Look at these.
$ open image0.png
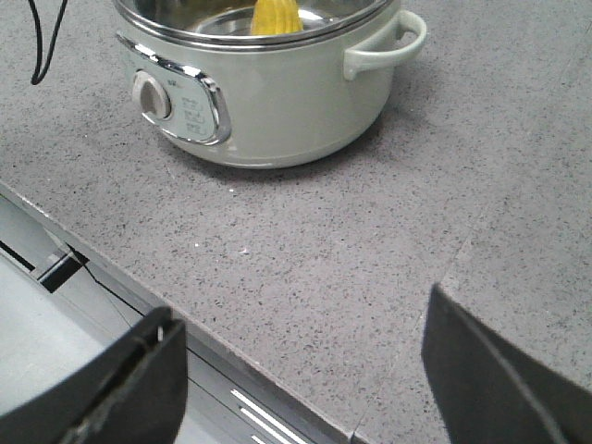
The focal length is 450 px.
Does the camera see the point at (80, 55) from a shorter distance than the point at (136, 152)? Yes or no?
no
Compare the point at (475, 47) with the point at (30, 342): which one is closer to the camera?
the point at (475, 47)
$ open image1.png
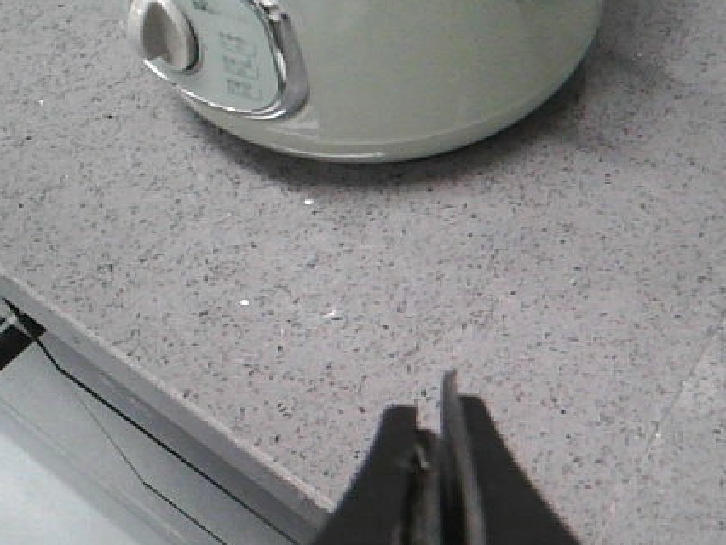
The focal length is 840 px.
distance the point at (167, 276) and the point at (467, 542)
325 millimeters
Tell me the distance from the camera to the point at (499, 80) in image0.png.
494 millimeters
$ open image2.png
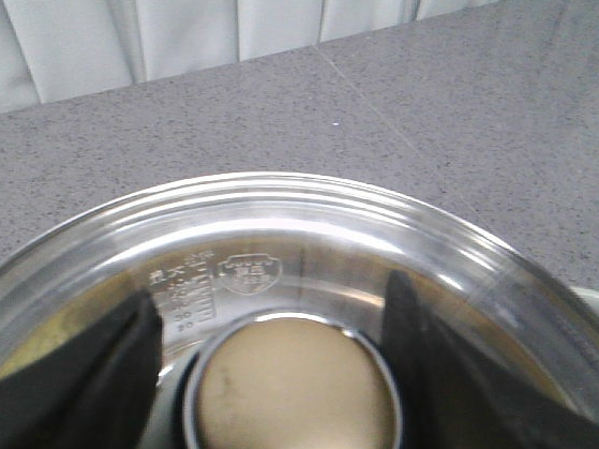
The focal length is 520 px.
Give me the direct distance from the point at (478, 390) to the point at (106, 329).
62 millimeters
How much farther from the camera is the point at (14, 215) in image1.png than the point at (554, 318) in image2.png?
234 millimeters
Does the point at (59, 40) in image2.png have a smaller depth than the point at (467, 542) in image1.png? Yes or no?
no
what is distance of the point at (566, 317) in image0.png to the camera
327 millimeters
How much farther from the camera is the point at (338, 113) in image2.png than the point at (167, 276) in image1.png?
85 millimeters
